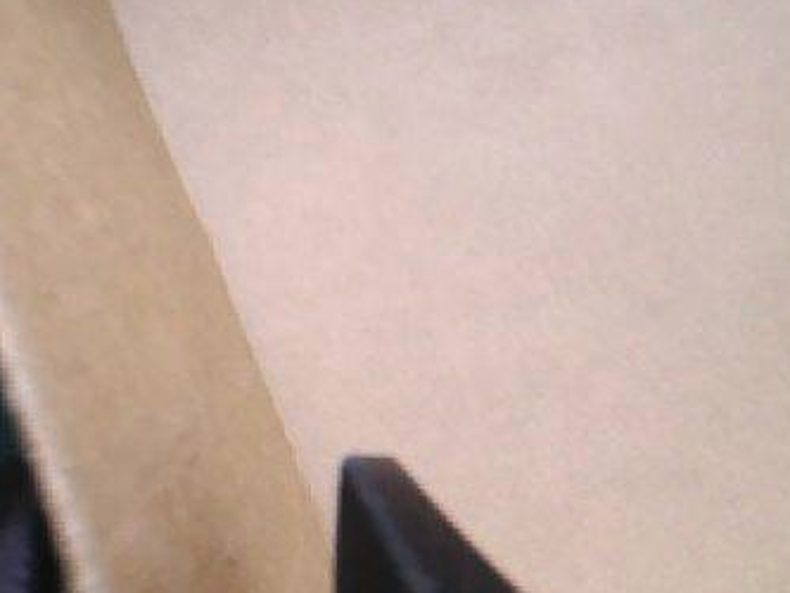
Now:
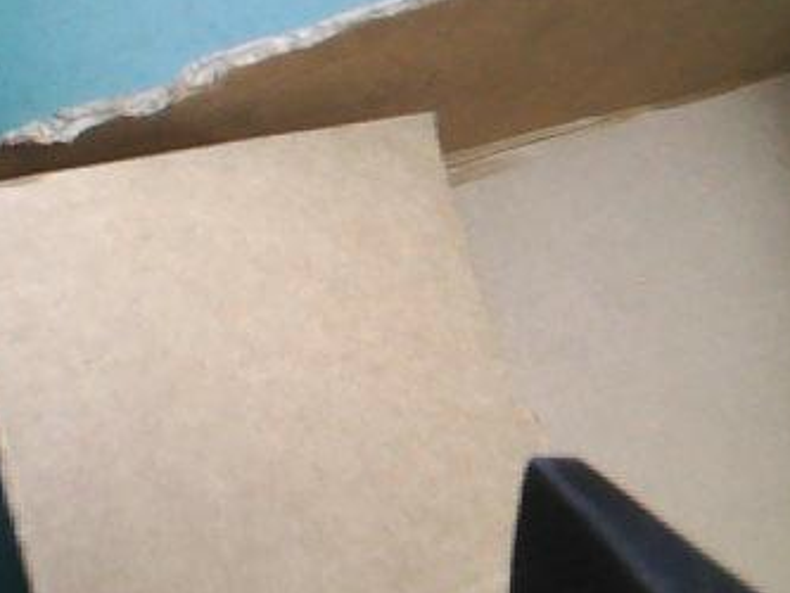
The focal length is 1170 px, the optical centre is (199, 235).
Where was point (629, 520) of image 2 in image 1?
on the gripper
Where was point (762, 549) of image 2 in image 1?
[719, 217]
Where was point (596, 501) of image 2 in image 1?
on the gripper
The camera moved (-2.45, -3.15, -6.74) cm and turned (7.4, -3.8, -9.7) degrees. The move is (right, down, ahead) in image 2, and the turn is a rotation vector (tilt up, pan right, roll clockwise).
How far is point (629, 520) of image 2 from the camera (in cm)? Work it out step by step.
In image 1: it moves with the camera, so can't triangulate
Estimated depth ≈ 10.2 cm
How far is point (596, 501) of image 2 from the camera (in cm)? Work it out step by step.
In image 1: it moves with the camera, so can't triangulate
Estimated depth ≈ 10.5 cm
